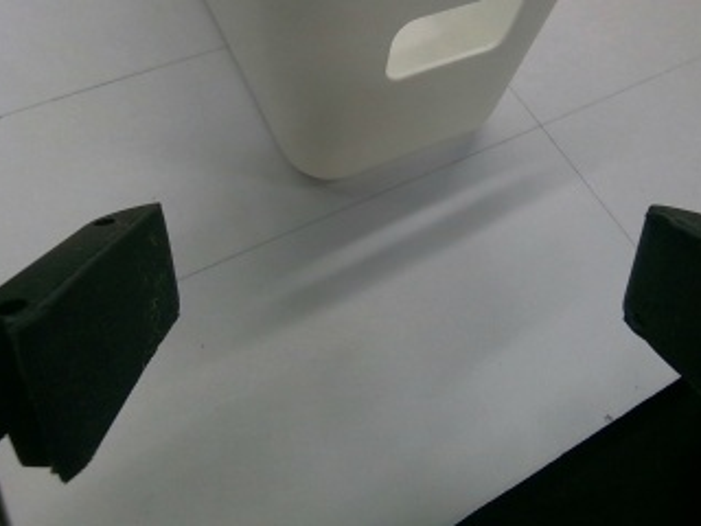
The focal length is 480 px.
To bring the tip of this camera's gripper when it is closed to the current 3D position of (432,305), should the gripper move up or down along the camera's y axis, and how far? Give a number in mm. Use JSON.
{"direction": "down", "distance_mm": 19}

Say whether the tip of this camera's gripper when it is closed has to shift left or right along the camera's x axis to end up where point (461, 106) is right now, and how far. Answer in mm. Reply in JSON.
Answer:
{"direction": "right", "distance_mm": 29}

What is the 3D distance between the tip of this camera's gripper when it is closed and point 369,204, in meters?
0.07

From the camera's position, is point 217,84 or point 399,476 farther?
point 217,84

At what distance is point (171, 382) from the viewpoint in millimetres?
149

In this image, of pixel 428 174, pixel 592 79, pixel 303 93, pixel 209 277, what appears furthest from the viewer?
pixel 592 79

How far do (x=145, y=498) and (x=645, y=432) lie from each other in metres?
0.15

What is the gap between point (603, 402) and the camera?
0.501ft

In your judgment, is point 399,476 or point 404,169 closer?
point 399,476

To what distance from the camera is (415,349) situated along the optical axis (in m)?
0.16

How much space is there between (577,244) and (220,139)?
0.465 ft

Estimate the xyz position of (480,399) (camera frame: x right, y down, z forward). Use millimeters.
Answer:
(42, 44, 151)

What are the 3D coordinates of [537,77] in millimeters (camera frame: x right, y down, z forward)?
(83, -82, 207)

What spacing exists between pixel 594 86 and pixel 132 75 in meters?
0.20

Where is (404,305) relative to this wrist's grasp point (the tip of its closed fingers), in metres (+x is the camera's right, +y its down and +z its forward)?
(0.009, 0.019, 0.055)

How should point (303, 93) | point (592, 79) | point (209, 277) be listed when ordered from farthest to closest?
point (592, 79) > point (209, 277) > point (303, 93)

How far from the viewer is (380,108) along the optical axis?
14.1cm

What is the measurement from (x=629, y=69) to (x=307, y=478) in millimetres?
220

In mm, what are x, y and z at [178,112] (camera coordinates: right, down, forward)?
(-67, -59, 189)

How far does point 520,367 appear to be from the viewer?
0.511 feet

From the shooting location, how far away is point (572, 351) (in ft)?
0.52

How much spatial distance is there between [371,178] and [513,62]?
6.3cm

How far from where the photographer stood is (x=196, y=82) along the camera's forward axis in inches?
7.71

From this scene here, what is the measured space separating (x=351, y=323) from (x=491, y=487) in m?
0.07

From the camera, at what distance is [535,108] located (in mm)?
200

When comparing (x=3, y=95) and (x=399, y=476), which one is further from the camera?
(x=3, y=95)

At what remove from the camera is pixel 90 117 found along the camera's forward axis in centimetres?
18.6
